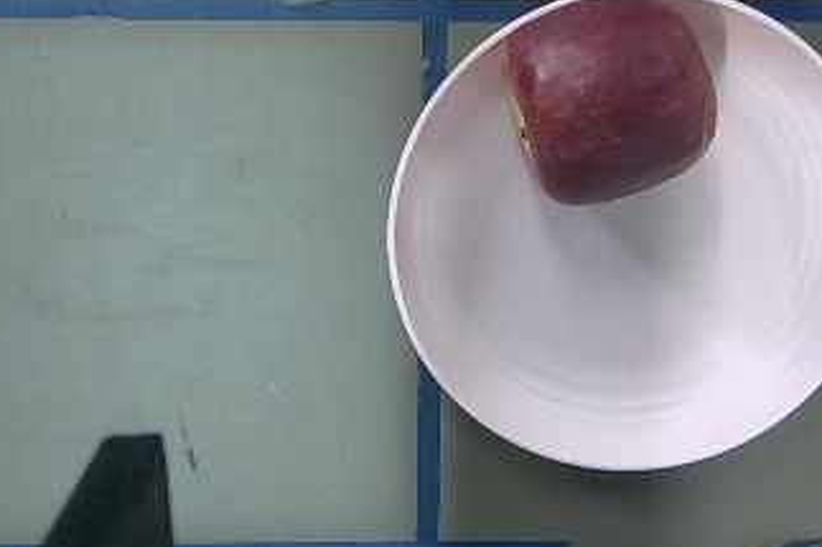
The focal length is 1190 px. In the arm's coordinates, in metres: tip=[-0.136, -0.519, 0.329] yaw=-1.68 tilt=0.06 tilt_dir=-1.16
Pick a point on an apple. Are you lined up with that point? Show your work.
Apple: at (612, 90)
Spot straight below the gripper: (445, 133)
Offset right in the picture ≈ 0.055 m
Offset up in the picture ≈ 0.022 m
Picture right, in the arm's axes = (cos(yaw), sin(yaw)) = (cos(-1.68), sin(-1.68)) = (-0.109, -0.994)
Picture up, in the arm's axes = (-sin(yaw), cos(yaw)) = (0.994, -0.109)
Move = offset right · picture right + offset up · picture up = 0.055 · (-0.109, -0.994) + 0.022 · (0.994, -0.109) = (0.016, -0.057) m
New position = tip + move = (-0.136, -0.519) + (0.016, -0.057) = (-0.120, -0.576) m
Distance to move = √(0.016² + (-0.057)²) = 0.059 m
Lined up (within 0.02 m)? 0.059 ≥ 0.02, so no
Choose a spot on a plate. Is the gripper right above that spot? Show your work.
Plate: at (640, 332)
Spot straight below the gripper: (445, 133)
Offset right in the picture ≈ 0.081 m
Offset up in the picture ≈ -0.090 m
Picture right, in the arm's axes = (cos(yaw), sin(yaw)) = (cos(-1.68), sin(-1.68)) = (-0.109, -0.994)
Picture up, in the arm's axes = (-sin(yaw), cos(yaw)) = (0.994, -0.109)
Move = offset right · picture right + offset up · picture up = 0.081 · (-0.109, -0.994) + (-0.090) · (0.994, -0.109) = (-0.098, -0.071) m
New position = tip + move = (-0.136, -0.519) + (-0.098, -0.071) = (-0.234, -0.590) m
Distance to move = √((-0.098)² + (-0.071)²) = 0.121 m
Lined up (within 0.02 m)? 0.121 ≥ 0.02, so no
